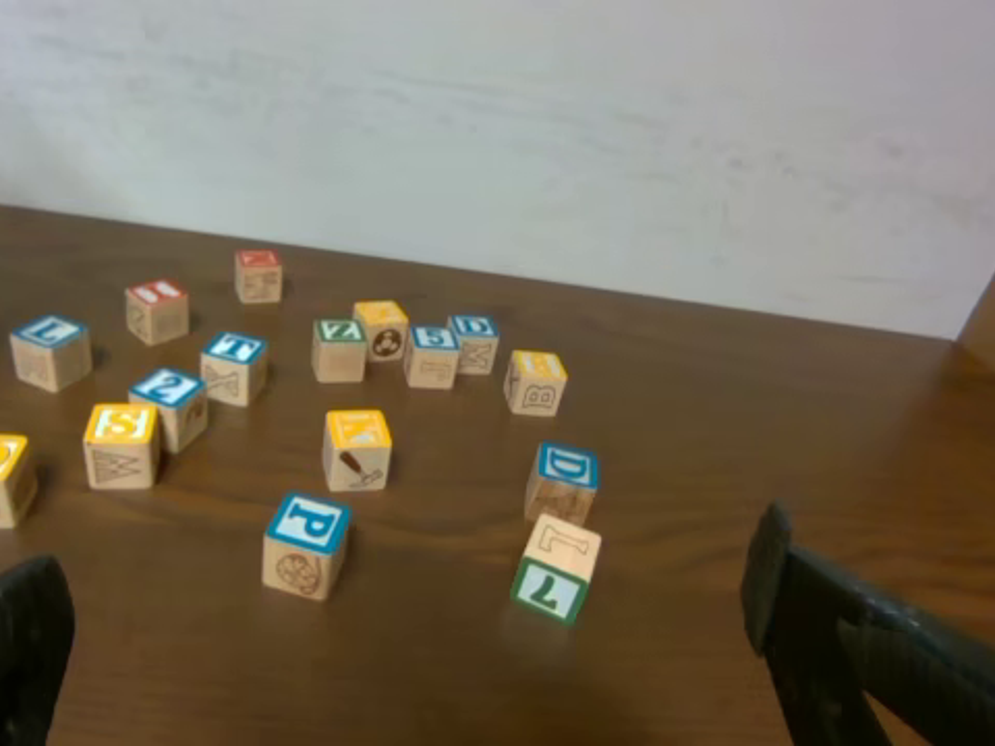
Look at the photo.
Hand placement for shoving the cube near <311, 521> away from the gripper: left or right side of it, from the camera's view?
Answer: right
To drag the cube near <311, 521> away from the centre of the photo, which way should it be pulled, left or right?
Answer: left
